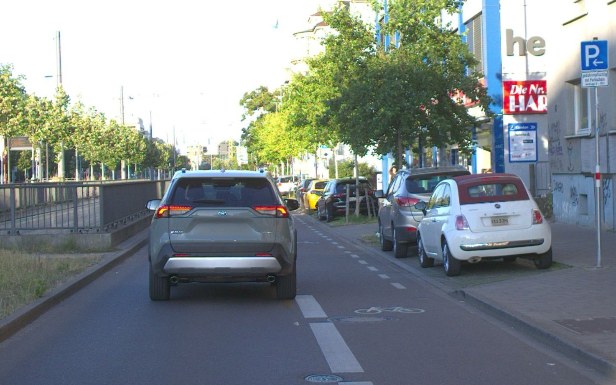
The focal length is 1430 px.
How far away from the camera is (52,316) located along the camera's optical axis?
52.4 ft

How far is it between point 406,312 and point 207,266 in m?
2.42

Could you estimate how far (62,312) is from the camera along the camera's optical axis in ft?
54.1

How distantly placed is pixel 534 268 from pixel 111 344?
9919 millimetres

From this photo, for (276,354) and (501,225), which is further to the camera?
(501,225)

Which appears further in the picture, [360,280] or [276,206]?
[360,280]

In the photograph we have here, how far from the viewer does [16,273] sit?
68.1ft

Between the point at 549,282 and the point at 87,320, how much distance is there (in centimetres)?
643

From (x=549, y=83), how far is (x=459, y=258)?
23.4m

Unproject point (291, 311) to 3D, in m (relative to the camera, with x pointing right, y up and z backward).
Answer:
(-0.19, -1.36, -16.45)

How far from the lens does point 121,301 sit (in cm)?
1788

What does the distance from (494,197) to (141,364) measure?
34.7 ft

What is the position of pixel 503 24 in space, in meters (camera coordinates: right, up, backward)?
(6.00, 5.13, -43.95)

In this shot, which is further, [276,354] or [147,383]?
[276,354]

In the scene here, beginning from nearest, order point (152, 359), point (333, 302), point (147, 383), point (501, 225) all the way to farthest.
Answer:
point (147, 383) → point (152, 359) → point (333, 302) → point (501, 225)

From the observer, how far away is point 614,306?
15168 millimetres

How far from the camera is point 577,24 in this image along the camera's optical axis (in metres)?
34.3

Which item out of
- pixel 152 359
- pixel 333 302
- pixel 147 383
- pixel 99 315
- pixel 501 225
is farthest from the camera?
pixel 501 225

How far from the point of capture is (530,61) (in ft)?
144

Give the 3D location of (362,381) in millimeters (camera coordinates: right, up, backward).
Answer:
(415, -1418, -10793)

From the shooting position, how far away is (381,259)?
26.4 m

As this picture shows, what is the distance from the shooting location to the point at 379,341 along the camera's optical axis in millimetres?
13391

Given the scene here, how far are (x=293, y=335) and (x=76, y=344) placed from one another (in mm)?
2111
